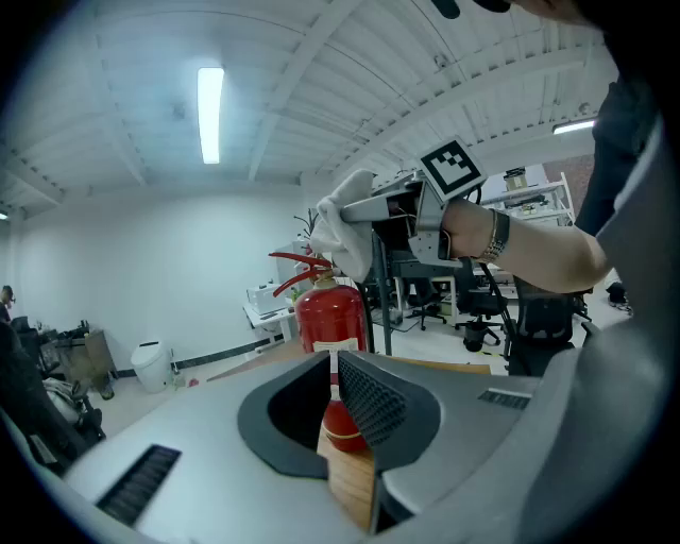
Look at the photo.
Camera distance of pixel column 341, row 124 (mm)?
1676mm
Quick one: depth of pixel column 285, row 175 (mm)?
2653mm
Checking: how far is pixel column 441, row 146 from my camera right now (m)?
0.134m
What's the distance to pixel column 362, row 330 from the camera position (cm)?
25.8cm
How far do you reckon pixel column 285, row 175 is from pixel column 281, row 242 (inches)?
50.5in
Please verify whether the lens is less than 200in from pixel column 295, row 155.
yes
